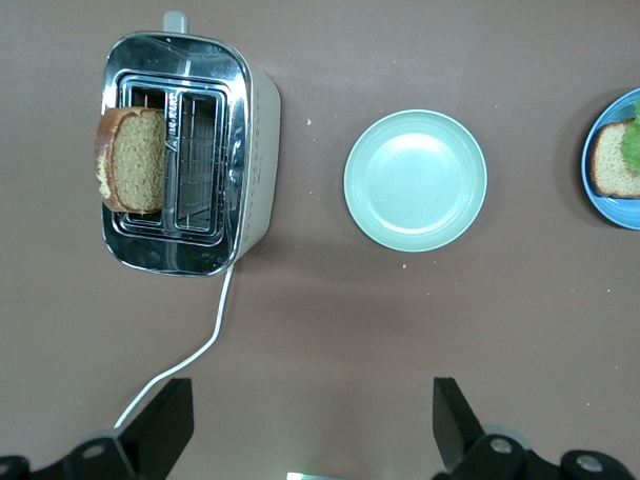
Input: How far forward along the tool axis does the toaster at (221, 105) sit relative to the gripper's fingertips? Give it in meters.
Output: 0.255 m
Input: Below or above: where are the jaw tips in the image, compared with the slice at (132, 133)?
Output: below
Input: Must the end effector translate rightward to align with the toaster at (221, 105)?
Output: no
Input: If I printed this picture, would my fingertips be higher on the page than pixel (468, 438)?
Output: yes
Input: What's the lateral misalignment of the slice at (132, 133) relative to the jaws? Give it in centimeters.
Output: left: 19.0 cm
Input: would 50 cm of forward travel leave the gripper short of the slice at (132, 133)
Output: no
